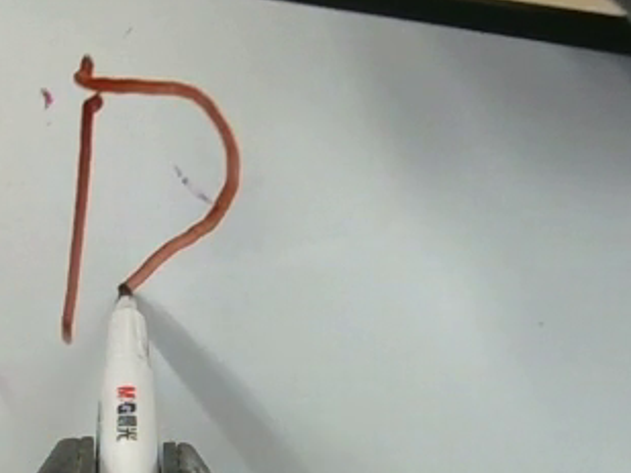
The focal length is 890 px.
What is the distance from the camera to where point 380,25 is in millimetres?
158

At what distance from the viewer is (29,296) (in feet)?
0.618

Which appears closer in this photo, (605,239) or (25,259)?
(605,239)

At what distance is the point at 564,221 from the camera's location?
158 mm

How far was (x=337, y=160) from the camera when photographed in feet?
0.540

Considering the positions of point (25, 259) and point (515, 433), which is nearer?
point (515, 433)

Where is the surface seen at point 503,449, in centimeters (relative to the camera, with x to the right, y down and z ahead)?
(3.3, 3.8, 16.5)

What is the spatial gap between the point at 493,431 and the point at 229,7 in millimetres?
90

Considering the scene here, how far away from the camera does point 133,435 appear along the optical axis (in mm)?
126

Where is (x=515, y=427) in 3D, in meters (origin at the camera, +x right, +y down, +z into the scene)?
(0.035, 0.034, 0.164)

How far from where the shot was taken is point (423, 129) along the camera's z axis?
0.160 metres

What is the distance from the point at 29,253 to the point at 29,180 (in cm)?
1.6

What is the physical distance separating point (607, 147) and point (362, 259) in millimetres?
44

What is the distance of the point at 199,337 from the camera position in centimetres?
17.8

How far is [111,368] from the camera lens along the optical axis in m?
0.144

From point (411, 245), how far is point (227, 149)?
1.50 inches

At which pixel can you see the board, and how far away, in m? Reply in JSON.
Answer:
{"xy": [593, 321], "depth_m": 0.159}

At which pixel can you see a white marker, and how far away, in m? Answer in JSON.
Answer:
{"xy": [125, 423], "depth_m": 0.129}

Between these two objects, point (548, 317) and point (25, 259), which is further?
point (25, 259)
